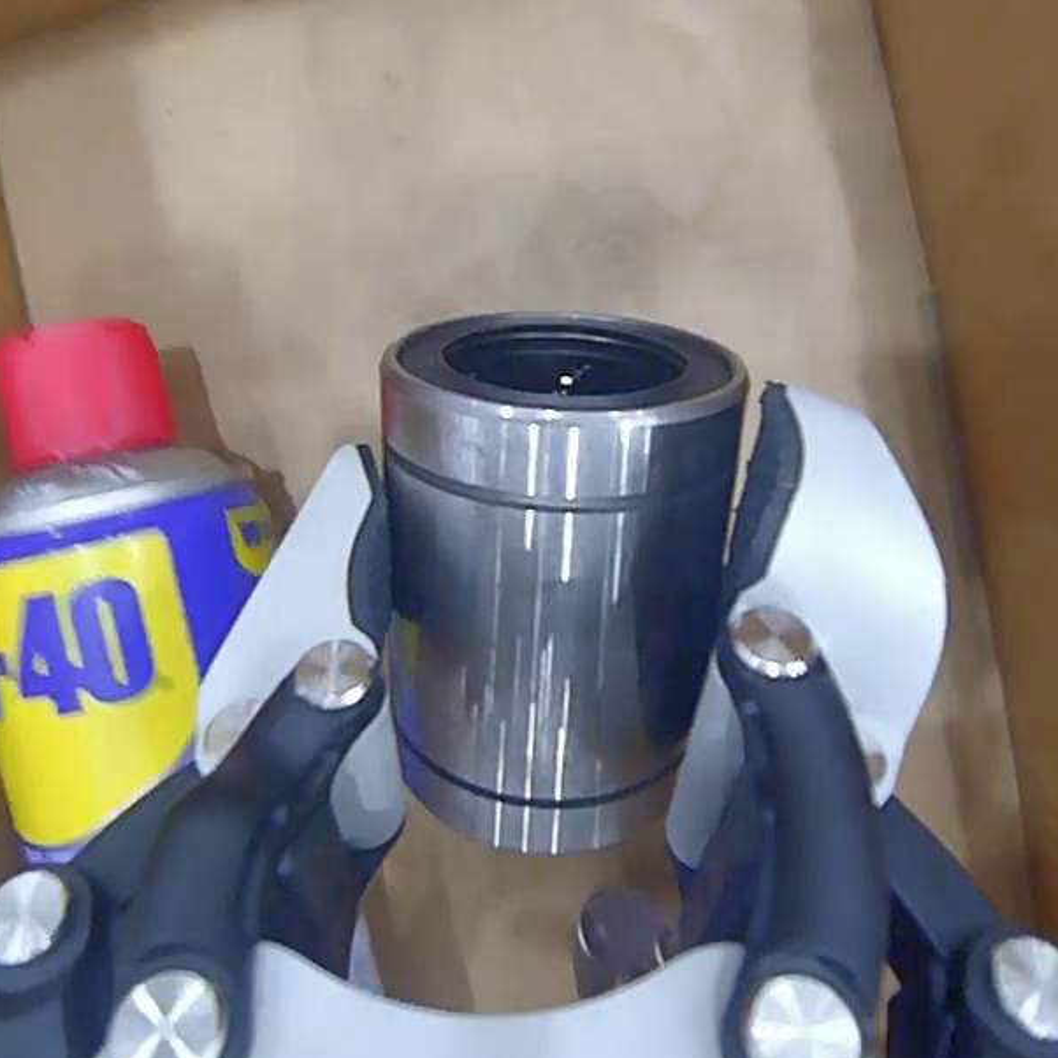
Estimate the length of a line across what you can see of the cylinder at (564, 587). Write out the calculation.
Physical size: about 7.6 cm
Endpoints: (564, 315), (564, 851)
Apparent size = 851 - 315 = 536 px
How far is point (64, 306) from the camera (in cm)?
21.6
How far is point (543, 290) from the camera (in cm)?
19.7
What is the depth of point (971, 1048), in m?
0.06
